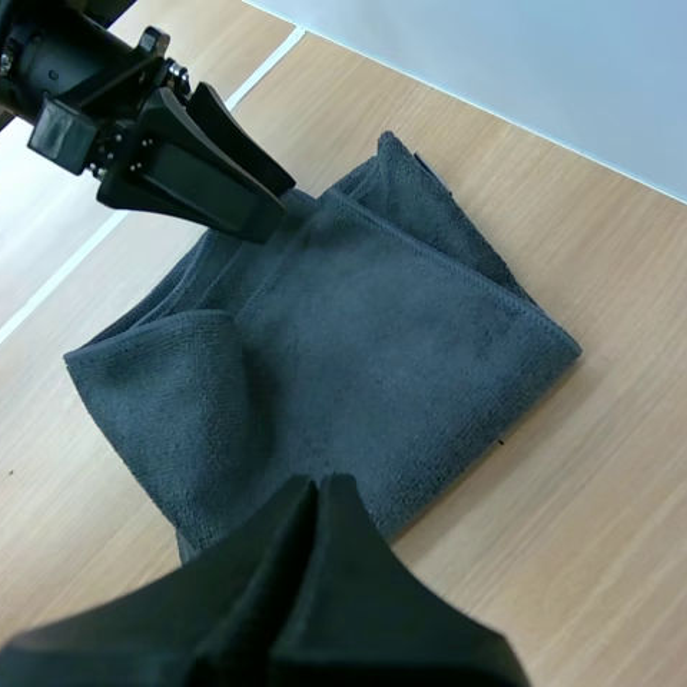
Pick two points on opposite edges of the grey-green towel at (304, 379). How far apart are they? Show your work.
Real span ≈ 19.8 cm
Edge pixels: (158, 503), (479, 233)
Span in pixels = sqrt((479 - 158)^2 + (503 - 233)^2) = 419 px
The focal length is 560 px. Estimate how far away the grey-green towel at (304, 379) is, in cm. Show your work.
Depth = focal length * real span / span in pixels = 560 * 19.8 / 419 = 26.5 cm
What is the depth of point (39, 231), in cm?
43.1
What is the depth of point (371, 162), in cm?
32.9
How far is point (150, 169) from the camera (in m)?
0.239
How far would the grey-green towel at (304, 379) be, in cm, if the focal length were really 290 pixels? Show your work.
Depth = focal length * real span / span in pixels = 290 * 19.8 / 419 = 13.7 cm
